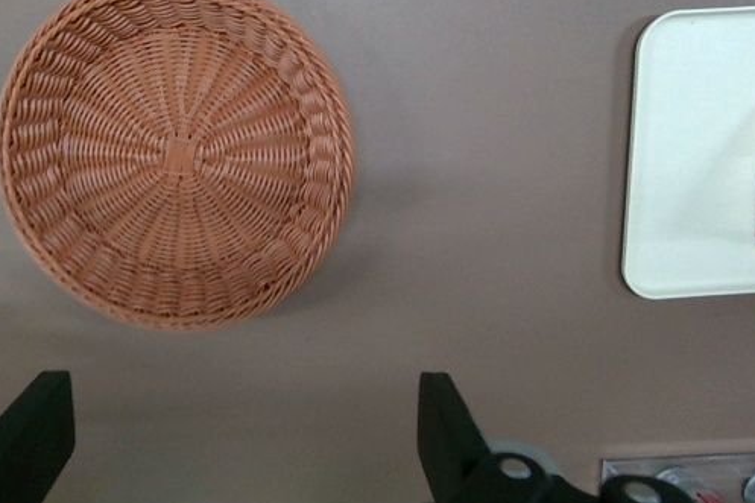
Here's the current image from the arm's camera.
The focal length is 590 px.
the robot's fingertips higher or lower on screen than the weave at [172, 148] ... lower
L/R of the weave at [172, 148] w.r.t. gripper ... left
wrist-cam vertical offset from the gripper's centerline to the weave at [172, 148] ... 3.2 cm up
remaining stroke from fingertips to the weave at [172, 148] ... 36.4 cm
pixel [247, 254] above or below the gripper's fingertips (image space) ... above
